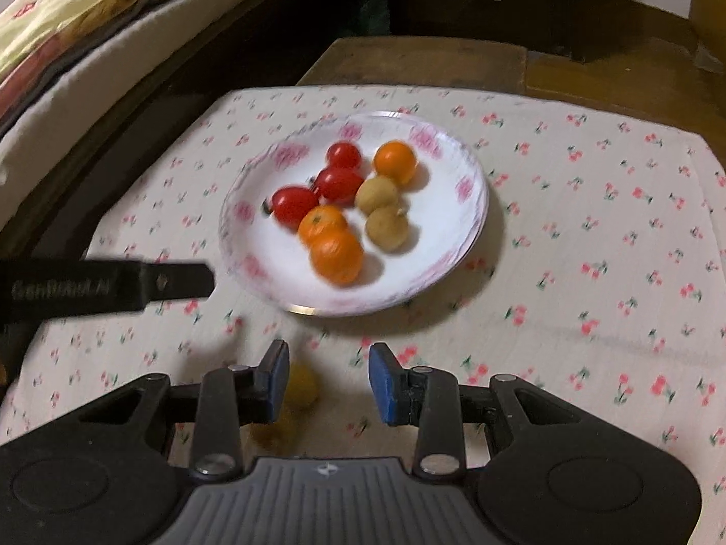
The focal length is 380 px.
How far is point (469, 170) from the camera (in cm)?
24.1
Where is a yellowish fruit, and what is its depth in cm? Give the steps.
Position in the image: (378, 191)
Endpoints: (355, 202), (396, 187)
Size in pixels = sqrt((396 - 355)^2 + (202 - 187)^2) = 44 px
Real size: about 3.0 cm
Depth = focal length * real size / size in pixels = 380 * 3.0 / 44 = 25.9 cm
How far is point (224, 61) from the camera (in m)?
0.47
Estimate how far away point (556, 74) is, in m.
0.73
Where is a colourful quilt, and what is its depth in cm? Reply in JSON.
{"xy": [87, 1], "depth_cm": 31.1}
